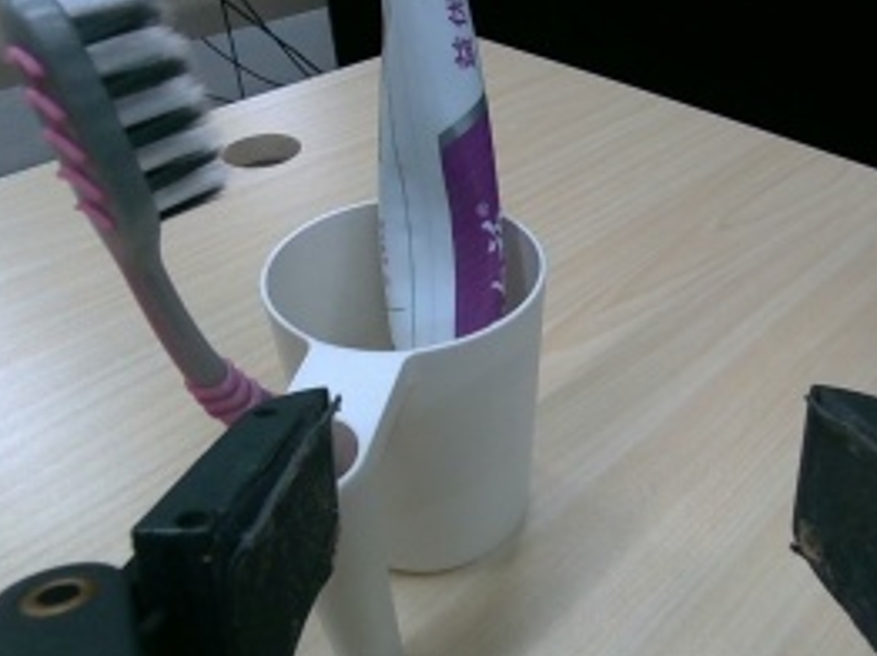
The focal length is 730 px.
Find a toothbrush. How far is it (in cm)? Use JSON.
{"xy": [115, 95], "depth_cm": 8.3}
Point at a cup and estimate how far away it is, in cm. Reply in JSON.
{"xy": [436, 416], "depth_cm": 18.6}
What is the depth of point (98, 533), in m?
0.248
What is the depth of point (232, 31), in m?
1.459
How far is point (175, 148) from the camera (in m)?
0.090
